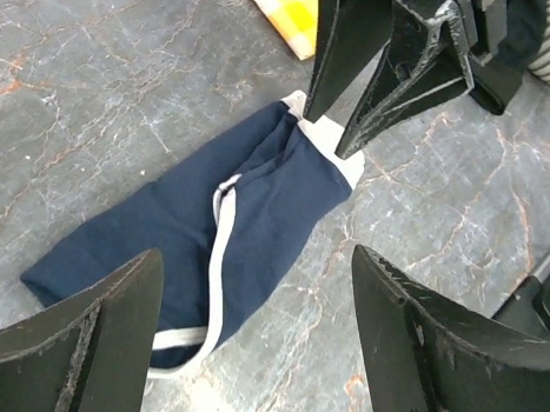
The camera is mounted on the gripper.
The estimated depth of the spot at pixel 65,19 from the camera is 288 millimetres.
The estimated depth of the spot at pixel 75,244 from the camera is 233 millimetres.
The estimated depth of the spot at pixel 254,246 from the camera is 277 millimetres.
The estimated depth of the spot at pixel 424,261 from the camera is 353 millimetres.
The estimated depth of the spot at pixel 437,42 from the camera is 196 millimetres.
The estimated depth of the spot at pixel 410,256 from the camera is 349 millimetres.
